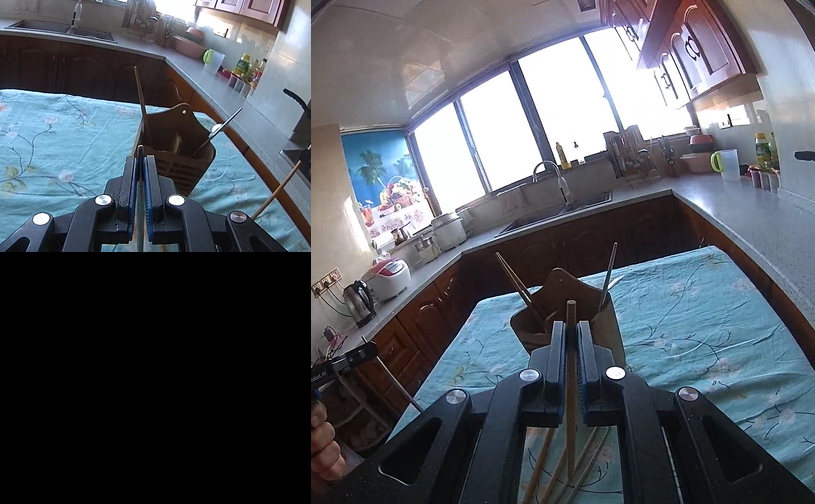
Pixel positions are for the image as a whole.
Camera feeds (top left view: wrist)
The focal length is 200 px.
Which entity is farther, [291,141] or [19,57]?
[19,57]

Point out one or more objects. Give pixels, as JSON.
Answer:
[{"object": "fork", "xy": [140, 222]}]

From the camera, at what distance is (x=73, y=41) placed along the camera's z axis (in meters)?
1.099

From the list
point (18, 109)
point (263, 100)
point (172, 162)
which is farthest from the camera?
point (263, 100)

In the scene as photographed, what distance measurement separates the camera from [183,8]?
1.844m

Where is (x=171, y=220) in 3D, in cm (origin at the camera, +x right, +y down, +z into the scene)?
(0.7, 3.6, 7.1)

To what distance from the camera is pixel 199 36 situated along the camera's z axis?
5.557ft

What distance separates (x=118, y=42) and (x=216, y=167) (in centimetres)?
111.4

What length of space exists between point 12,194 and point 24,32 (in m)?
1.112

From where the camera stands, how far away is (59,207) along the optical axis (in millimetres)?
302

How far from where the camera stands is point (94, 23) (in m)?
1.493

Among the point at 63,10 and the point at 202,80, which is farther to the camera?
the point at 63,10

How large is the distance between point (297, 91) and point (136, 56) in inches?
39.52

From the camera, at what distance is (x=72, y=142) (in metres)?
0.448

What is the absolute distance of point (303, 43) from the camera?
0.717 meters

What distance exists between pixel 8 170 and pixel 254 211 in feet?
1.862

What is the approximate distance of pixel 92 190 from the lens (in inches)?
14.22

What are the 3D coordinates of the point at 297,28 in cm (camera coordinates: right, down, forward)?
(72.9, -46.4, 73.9)
